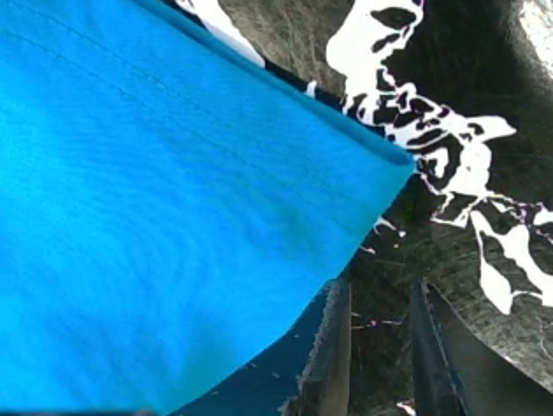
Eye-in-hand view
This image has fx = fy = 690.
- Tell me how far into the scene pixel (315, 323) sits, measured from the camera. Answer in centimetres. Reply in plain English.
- From where the picture was taken, pixel (315, 323) is about 11.7 centimetres away.
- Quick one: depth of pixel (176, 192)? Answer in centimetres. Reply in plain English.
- The distance between the lens and pixel (176, 192) is 16.1 centimetres.
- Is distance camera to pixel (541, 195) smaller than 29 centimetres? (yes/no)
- Yes
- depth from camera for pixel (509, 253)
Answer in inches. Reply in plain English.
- Relative to the camera, pixel (509, 253) sits at a depth of 6.1 inches.
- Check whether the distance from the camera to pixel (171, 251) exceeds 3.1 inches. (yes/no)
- Yes
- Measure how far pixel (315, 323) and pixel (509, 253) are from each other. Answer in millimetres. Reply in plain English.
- Going straight from pixel (315, 323) to pixel (509, 253) covers 61 millimetres.
